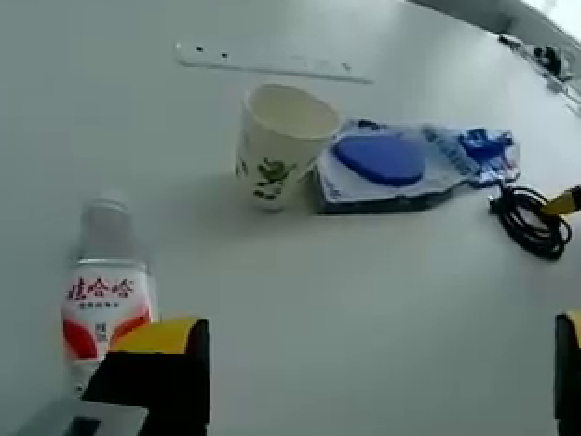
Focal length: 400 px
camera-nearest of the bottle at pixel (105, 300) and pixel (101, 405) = pixel (101, 405)
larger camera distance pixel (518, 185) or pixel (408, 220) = pixel (518, 185)
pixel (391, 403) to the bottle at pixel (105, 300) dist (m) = 0.181
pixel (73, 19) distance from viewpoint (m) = 0.406
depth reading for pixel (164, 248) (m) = 0.264
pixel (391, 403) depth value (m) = 0.233
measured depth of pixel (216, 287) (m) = 0.258
